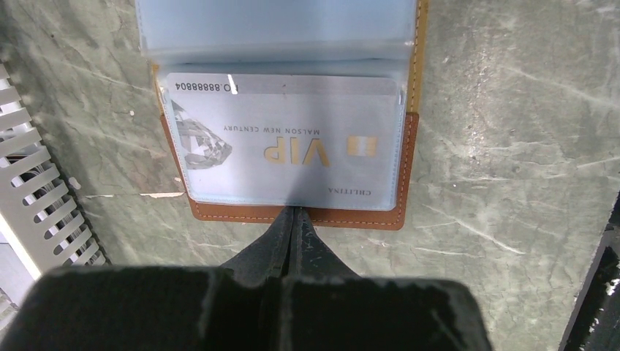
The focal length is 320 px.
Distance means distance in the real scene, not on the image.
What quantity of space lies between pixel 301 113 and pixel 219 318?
93mm

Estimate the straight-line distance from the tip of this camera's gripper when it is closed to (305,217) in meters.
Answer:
0.022

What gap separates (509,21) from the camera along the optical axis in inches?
4.15

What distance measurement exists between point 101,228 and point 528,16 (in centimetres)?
22.3

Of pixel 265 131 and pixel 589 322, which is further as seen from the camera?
pixel 589 322

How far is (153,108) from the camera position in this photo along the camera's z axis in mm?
139

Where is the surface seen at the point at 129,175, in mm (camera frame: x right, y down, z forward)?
(-91, -1, 159)

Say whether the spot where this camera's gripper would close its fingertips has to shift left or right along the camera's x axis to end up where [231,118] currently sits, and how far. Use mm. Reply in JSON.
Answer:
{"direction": "left", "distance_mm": 25}

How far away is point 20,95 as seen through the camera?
0.145 meters

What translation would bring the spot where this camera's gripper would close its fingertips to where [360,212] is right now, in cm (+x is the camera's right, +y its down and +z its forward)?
(2.9, -0.2, -0.5)

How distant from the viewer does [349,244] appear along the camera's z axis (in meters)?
0.160

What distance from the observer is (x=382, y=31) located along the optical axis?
10.1 centimetres

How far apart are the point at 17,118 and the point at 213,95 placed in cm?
9.6

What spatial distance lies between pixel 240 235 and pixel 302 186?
0.054 m

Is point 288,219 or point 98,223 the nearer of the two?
point 288,219

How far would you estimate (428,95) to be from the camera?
0.395ft

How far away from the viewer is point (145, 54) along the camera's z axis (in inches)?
4.58

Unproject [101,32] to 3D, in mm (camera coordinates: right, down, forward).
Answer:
(-84, -59, 126)

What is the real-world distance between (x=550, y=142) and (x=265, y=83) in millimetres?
113

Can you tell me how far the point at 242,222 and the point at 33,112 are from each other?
11.2 cm

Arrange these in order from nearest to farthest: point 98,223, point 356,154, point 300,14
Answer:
1. point 300,14
2. point 356,154
3. point 98,223

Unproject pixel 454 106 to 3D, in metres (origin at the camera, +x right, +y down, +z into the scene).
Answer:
(0.056, -0.027, 0.121)

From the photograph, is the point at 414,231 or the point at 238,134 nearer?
the point at 238,134

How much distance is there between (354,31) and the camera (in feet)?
0.335

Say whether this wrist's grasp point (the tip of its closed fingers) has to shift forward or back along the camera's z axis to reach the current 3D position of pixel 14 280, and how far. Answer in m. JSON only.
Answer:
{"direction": "forward", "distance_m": 0.043}

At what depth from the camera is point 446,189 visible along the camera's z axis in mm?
138

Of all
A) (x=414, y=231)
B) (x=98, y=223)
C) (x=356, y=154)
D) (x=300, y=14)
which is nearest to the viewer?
(x=300, y=14)
